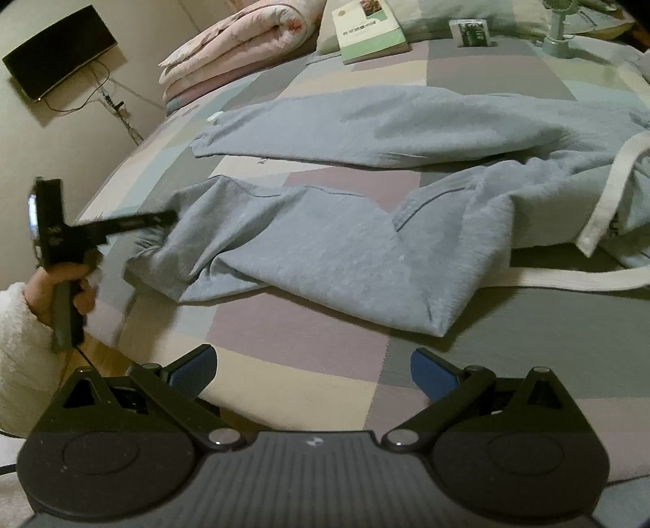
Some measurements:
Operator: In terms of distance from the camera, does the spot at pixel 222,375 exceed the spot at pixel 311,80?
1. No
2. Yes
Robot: 1.
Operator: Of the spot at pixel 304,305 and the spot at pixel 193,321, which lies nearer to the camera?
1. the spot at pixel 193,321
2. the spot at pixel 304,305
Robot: 2.
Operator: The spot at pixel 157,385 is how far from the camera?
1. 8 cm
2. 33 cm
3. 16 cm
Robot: 1.
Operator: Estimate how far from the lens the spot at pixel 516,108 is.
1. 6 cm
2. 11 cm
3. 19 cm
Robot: 3.
